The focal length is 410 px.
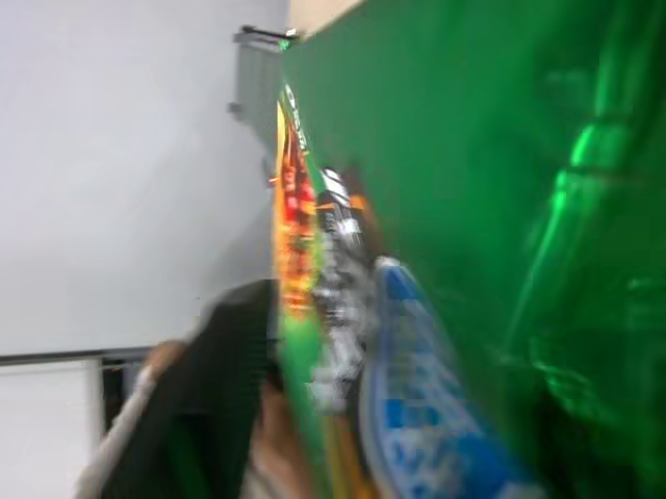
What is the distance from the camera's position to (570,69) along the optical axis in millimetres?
83

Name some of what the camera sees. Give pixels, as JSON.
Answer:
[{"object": "bag", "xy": [469, 209]}]

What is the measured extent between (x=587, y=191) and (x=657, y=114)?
17 millimetres

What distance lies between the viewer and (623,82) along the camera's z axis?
0.076 meters

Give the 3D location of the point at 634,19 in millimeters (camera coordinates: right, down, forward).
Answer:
(57, -44, 75)

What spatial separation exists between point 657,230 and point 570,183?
0.017 m

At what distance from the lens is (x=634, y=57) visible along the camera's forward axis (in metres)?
0.075

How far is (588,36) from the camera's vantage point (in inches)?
3.18

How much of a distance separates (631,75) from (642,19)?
1.0 cm

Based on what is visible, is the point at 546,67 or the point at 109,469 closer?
the point at 109,469

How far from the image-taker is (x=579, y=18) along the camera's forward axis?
8.2 centimetres

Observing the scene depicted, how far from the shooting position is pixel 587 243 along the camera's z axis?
0.078m

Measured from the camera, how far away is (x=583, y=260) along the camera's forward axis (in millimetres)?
78

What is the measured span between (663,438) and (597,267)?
30mm

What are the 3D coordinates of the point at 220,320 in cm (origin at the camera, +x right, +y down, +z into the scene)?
(-2.2, 1.3, 7.8)

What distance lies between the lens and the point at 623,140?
7.6 cm
